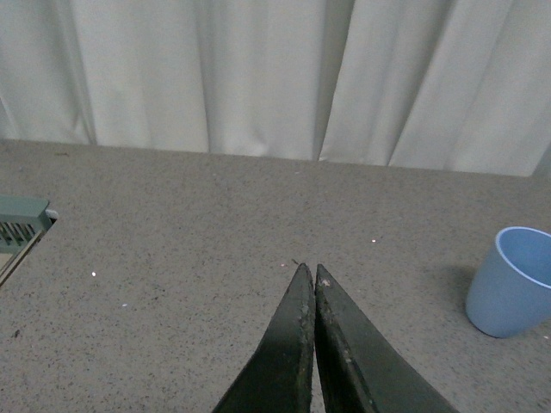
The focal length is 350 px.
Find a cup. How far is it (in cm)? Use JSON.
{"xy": [510, 292], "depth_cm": 31.4}
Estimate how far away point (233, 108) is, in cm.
56.9
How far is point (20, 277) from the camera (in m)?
0.385
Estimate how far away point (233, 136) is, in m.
0.601
